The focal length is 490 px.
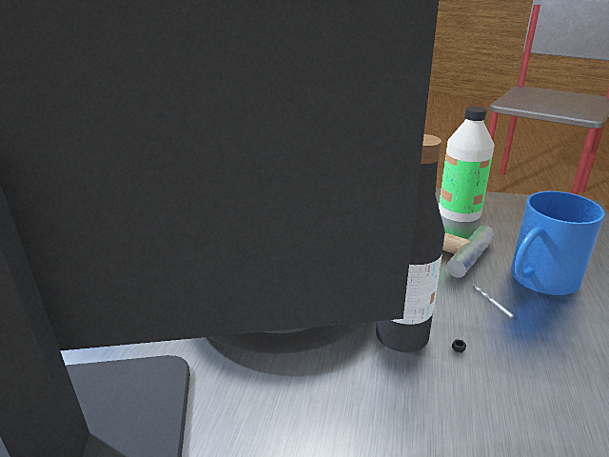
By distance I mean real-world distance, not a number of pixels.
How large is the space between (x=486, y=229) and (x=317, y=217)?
0.43 m

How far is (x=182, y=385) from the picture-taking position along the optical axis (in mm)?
485

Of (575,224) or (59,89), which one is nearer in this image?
(59,89)

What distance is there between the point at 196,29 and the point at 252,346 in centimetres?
33.4

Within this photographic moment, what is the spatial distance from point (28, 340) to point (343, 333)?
0.30 metres

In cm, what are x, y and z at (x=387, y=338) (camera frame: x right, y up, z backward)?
(9.1, -12.0, -53.4)

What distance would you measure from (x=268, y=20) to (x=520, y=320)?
459mm

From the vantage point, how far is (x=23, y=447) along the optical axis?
0.40m

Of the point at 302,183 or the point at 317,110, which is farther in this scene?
the point at 302,183

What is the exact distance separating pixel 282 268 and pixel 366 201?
83 mm

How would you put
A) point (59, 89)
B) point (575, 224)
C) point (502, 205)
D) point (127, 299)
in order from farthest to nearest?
point (502, 205), point (575, 224), point (127, 299), point (59, 89)

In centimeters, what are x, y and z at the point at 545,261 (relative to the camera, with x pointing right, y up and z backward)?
(29.4, -4.0, -59.8)

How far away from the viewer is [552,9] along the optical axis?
2154 mm

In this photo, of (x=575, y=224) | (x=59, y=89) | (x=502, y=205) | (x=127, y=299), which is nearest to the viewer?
(x=59, y=89)

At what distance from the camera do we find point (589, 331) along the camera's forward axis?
1.826 ft

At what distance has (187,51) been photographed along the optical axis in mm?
291

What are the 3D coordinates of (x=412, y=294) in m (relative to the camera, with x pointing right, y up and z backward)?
(0.109, -0.067, -0.493)

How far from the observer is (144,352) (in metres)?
0.54

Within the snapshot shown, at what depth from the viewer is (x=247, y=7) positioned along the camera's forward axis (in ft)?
0.93

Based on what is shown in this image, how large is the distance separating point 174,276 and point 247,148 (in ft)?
0.38

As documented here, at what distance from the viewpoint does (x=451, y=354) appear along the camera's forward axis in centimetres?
52.9

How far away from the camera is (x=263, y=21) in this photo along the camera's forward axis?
28.8cm
